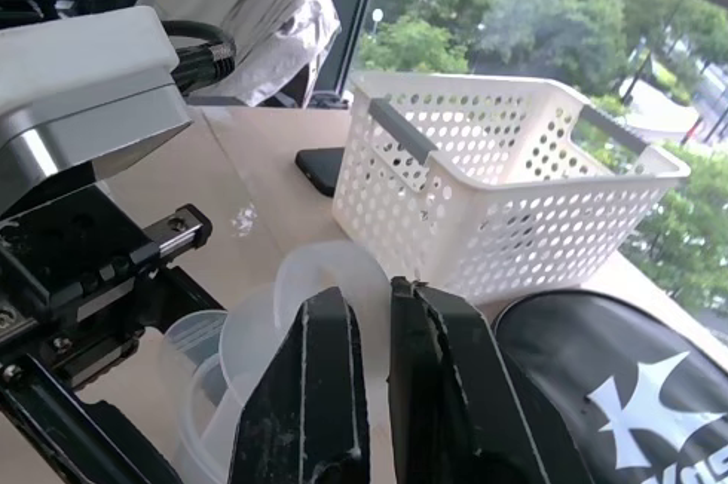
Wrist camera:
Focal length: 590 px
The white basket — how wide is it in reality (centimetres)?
24.3cm.

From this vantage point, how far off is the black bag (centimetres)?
32.8cm.

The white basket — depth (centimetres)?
35.8cm.

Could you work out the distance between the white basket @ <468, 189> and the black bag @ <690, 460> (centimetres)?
20.0cm.

